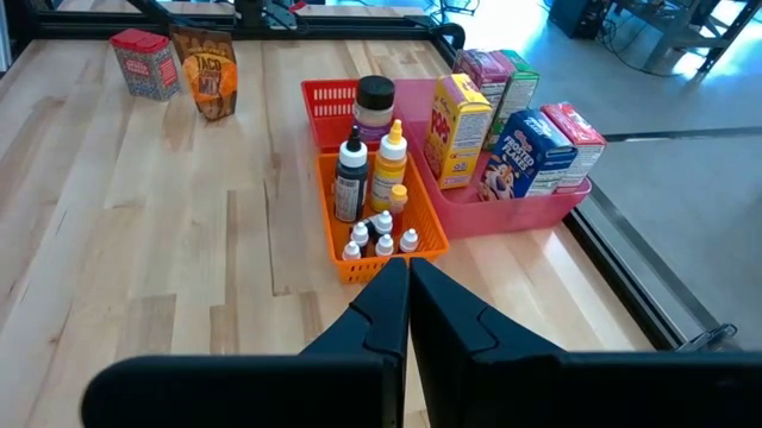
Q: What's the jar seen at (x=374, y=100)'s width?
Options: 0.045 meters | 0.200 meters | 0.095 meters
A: 0.045 meters
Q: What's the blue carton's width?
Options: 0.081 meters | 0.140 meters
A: 0.081 meters
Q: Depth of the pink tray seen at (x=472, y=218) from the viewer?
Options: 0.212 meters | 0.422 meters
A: 0.422 meters
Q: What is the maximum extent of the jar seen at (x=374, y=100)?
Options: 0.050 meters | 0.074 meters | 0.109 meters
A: 0.074 meters
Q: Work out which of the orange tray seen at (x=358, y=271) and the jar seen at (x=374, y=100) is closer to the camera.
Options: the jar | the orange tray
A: the orange tray
